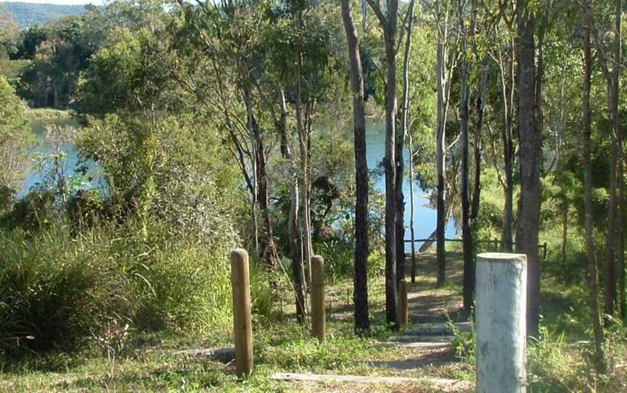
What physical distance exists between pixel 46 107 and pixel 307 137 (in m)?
44.9

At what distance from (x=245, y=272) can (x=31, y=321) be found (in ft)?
10.6

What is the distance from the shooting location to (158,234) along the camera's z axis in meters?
11.4

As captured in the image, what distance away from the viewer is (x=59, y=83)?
178ft

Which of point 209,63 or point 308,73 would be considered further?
point 209,63

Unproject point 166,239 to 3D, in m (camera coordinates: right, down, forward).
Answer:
(-2.24, 0.66, 11.48)

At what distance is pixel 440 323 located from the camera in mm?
15398

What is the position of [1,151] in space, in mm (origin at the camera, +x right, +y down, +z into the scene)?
(-13439, -1920, 32375)

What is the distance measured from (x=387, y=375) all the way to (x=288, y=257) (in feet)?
57.0

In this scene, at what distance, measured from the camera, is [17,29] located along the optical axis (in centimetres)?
3331

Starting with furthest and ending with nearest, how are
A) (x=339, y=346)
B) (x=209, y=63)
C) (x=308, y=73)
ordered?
(x=209, y=63) → (x=308, y=73) → (x=339, y=346)

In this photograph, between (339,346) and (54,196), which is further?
(54,196)

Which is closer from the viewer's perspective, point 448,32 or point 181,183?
point 181,183

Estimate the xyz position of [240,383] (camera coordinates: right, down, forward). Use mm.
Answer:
(-610, 1562, 6293)

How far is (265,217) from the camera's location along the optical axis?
19203 millimetres

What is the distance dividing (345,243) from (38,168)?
1177 cm

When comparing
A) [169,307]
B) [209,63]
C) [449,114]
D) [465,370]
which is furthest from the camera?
[449,114]

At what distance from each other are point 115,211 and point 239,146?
285 inches

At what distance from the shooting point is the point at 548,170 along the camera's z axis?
2911 cm

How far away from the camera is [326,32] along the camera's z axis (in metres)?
14.8

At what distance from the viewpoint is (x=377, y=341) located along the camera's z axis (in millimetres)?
10312

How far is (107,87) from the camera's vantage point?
81.8ft

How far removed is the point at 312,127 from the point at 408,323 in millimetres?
8794
